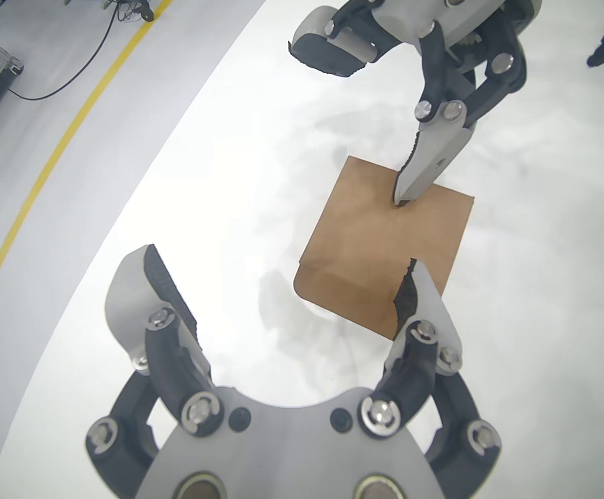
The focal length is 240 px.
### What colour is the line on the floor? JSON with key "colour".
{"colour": "yellow"}

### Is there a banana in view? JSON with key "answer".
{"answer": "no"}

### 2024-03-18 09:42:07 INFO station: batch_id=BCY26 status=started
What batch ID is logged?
The batch ID is BCY26.

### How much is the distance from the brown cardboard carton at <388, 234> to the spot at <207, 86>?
30.3 cm

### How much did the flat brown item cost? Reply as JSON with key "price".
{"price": "can't tell from the photo"}

